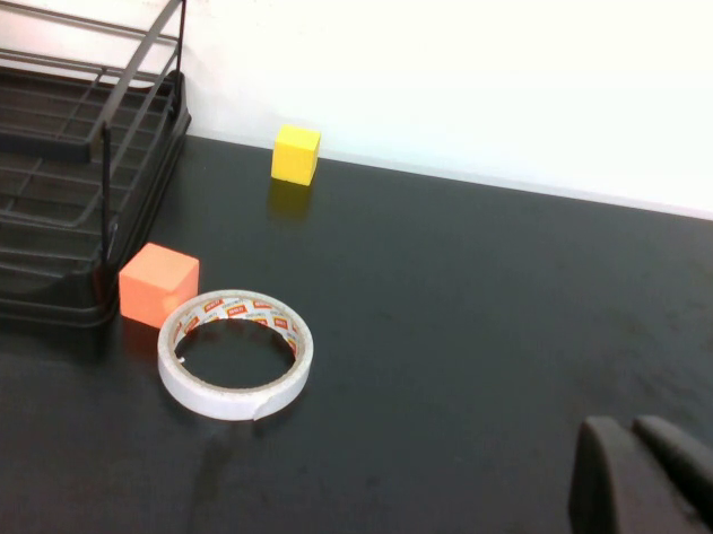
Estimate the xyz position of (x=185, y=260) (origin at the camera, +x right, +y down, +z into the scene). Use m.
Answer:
(-0.112, -0.004, 0.450)

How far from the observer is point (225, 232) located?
1.780 ft

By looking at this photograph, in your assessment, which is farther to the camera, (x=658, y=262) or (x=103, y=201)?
(x=658, y=262)

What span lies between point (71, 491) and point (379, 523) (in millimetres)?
161

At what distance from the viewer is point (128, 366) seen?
42.0 cm

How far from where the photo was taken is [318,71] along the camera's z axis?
63.9 cm

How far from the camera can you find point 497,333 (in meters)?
0.51

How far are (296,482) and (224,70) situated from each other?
1.341 feet

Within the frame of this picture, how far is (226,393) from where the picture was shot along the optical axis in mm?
395

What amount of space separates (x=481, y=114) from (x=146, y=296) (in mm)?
376

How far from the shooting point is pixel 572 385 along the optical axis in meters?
0.48

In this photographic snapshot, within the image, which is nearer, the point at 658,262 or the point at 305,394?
the point at 305,394

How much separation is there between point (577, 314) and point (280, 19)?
0.36 meters

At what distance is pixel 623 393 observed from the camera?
48.7cm

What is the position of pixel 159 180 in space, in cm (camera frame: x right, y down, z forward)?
(-16.0, -7.1, 56.2)

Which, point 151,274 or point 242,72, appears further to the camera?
point 242,72

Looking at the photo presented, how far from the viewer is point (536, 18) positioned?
23.89 inches
